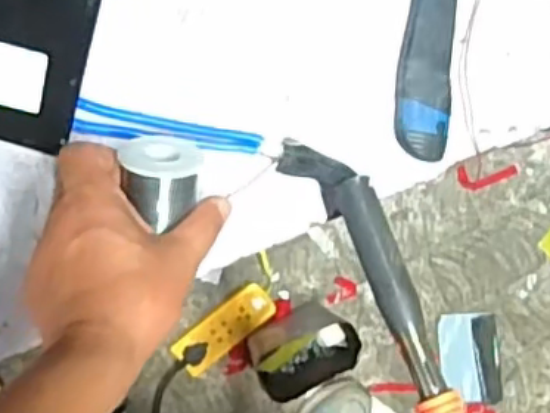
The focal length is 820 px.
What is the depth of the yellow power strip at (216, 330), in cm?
129.9
